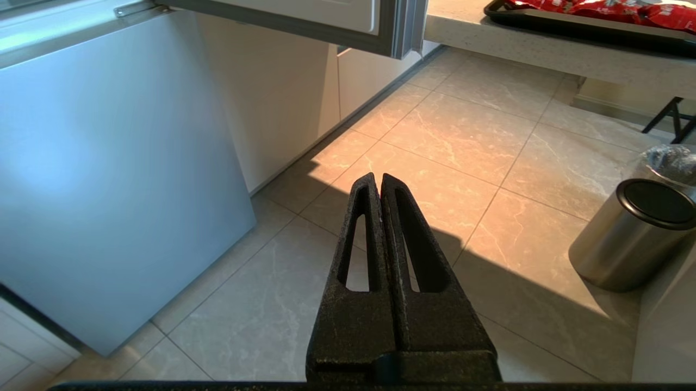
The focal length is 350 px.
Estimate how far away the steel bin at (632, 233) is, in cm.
106.3
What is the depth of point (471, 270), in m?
1.234
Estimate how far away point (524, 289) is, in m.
1.180
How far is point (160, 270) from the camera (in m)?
1.059
